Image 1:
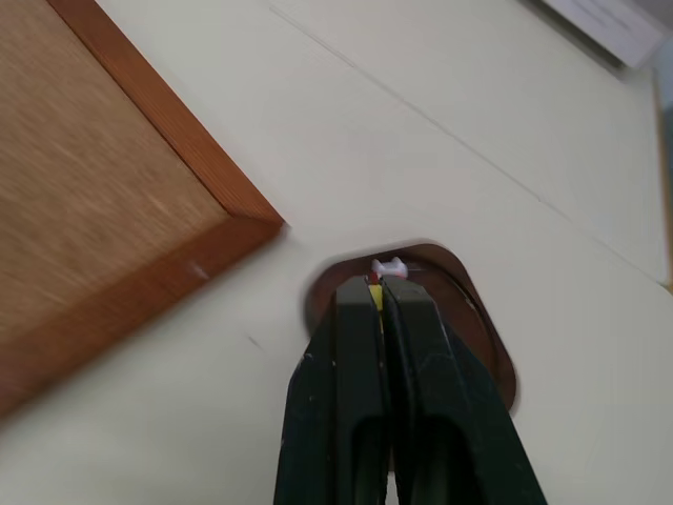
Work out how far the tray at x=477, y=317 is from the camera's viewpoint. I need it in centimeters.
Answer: Approximately 19.6 cm.
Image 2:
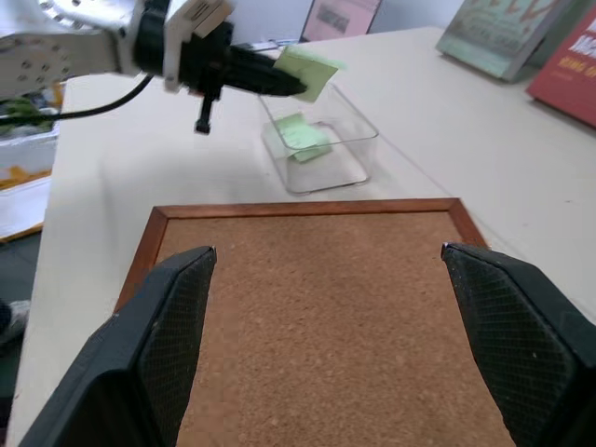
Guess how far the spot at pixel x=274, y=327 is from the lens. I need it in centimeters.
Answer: Approximately 24.7 cm.
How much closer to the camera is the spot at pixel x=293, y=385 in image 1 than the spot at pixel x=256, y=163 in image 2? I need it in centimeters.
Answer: 34.3 cm.
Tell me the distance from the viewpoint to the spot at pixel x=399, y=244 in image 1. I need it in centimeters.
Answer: Approximately 21.0 cm.
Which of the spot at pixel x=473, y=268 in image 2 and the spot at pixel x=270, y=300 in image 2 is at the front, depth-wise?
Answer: The spot at pixel x=473, y=268 in image 2.
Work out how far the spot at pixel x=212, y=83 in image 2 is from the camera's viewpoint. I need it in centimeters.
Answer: Approximately 29.1 cm.
